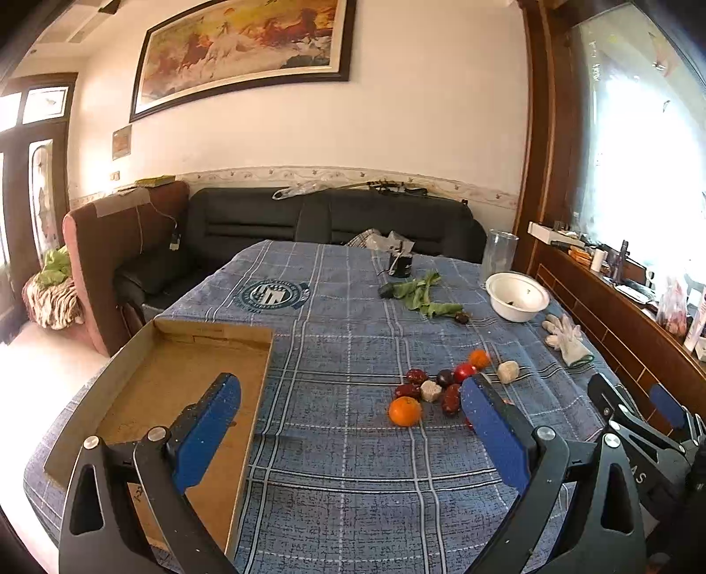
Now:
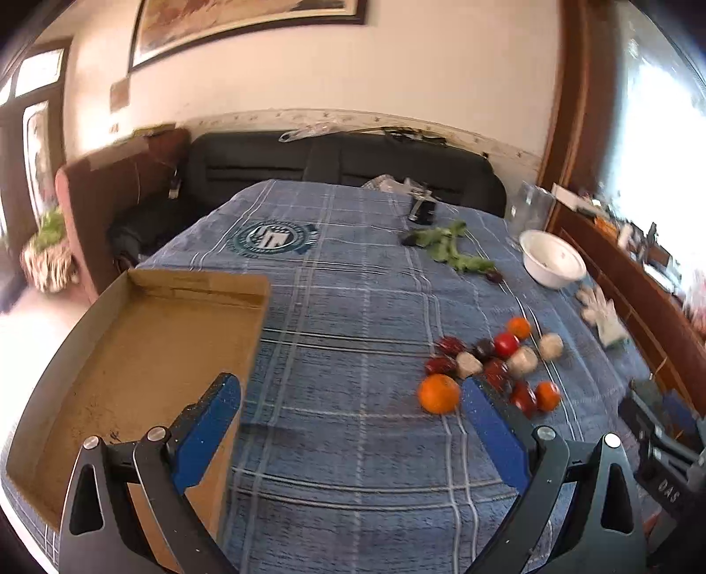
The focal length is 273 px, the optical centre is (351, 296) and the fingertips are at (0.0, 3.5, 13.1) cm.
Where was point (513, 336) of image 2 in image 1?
[472, 366]
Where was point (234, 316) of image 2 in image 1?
[246, 359]
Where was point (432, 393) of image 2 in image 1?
[400, 411]
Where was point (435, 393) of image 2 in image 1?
[402, 411]
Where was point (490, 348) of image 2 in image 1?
[450, 376]
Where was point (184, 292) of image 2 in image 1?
[203, 339]
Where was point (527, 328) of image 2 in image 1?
[485, 358]
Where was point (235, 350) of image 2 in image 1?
[247, 385]
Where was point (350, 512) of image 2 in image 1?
[336, 493]
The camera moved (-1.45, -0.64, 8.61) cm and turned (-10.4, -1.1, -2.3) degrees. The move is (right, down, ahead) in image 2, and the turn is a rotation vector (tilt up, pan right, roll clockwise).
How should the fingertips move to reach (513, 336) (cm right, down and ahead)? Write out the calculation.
Match in image 1: (472, 366)
Lens distortion: too large to triangulate
Depth by eye ~ 26.8 cm
Right of the camera ~ 18.5 cm
Down from the camera ~ 4.5 cm
Offset = (right, down, depth) - fingertips = (18.5, 4.5, 26.8) - (0.0, 3.5, 13.1) = (18.5, 1.0, 13.7) cm
Would closing now pinch that exact spot? no
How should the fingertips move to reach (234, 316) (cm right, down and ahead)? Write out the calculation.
Match in image 1: (246, 359)
Lens distortion: too large to triangulate
Depth by eye ~ 27.4 cm
Right of the camera ~ -12.6 cm
Down from the camera ~ 2.1 cm
Offset = (right, down, depth) - fingertips = (-12.6, 2.1, 27.4) - (0.0, 3.5, 13.1) = (-12.6, -1.4, 14.3) cm
Would closing now pinch that exact spot? no
